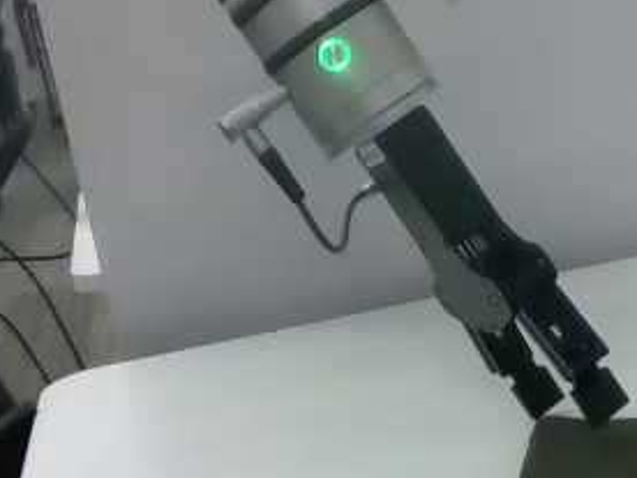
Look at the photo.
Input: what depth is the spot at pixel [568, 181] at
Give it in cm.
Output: 86.7
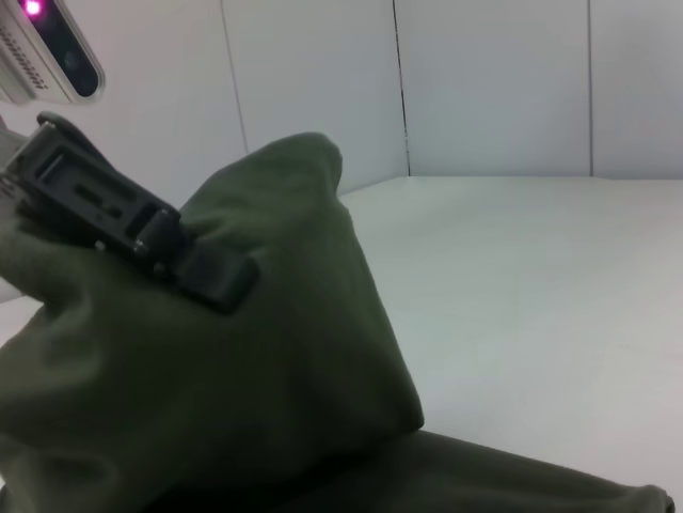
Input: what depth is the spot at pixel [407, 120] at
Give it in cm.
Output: 131.1
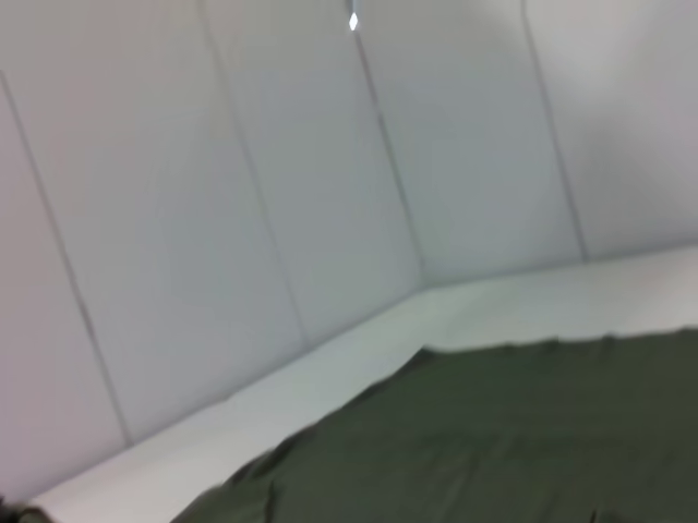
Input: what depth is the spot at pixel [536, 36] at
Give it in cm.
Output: 119.1
